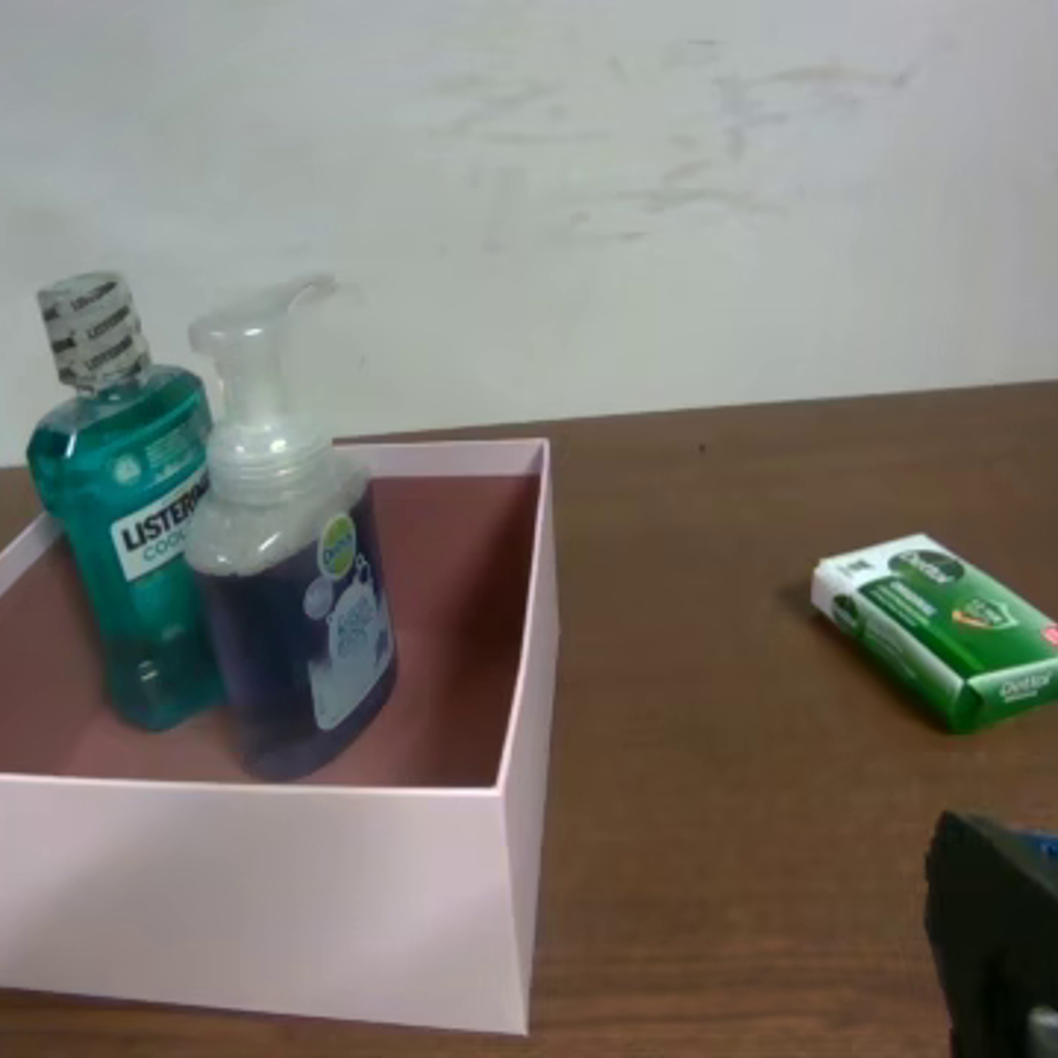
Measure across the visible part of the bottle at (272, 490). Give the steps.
Real span ~ 17.0 cm
Edge pixels: (240, 305), (321, 765)
Span in the image = sqrt((321 - 240)**2 + (765 - 305)**2) = 467 px
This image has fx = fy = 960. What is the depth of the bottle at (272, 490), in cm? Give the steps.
Distance from the camera = focal length * real span / span in the image = 960 * 17.0 / 467 = 34.9 cm
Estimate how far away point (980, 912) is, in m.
0.080
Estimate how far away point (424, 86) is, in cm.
53.6
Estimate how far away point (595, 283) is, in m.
0.588
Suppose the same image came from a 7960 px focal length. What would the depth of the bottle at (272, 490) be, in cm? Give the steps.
Distance from the camera = focal length * real span / span in the image = 7960 * 17.0 / 467 = 289.8 cm
